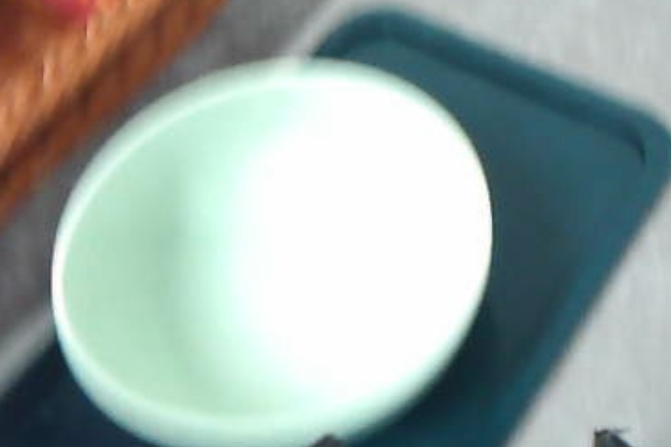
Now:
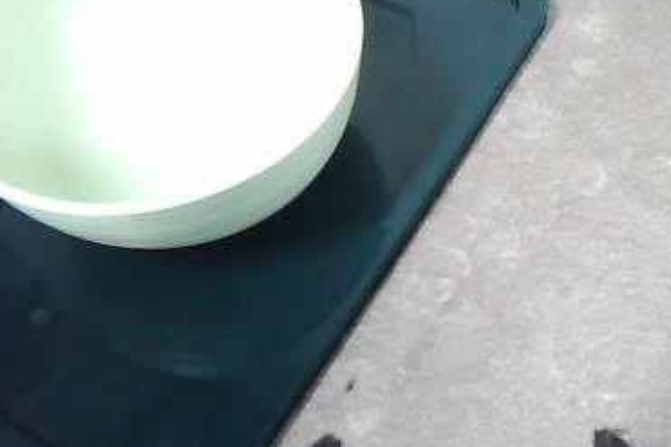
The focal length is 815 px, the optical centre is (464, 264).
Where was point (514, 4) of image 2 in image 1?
[640, 156]
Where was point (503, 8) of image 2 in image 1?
[628, 160]
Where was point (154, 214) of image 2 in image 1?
[277, 442]
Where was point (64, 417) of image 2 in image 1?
out of view
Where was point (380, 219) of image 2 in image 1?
[496, 403]
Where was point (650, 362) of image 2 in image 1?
out of view
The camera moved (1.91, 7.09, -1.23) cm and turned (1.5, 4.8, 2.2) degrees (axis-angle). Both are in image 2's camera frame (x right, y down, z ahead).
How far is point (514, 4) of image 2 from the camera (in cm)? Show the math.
Match in image 1: (640, 156)
Lens distortion: small
Without the rotation = (640, 156) rotated by (-1.5, -4.8, -2.2) degrees = (565, 174)
Parallax in y = 174 − 4 = 170 px
Pixels from centre = 174 − 264 = -90 px
Depth = (focal length × move down − pixels from centre × move ahead) / parallax = (815 × 7.09 − (-90) × (-1.23)) / 170 = (5778.35 − 110.7) / 170 = 5667.65 / 170 = 33.3 cm
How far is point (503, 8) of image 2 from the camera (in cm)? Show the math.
Match in image 1: (628, 160)
Lens distortion: small
Without the rotation = (628, 160) rotated by (-1.5, -4.8, -2.2) degrees = (554, 178)
Parallax in y = 178 − 8 = 170 px
Pixels from centre = 178 − 264 = -86 px
Depth = (focal length × move down − pixels from centre × move ahead) / parallax = (815 × 7.09 − (-86) × (-1.23)) / 170 = (5778.35 − 105.78) / 170 = 5672.57 / 170 = 33.4 cm
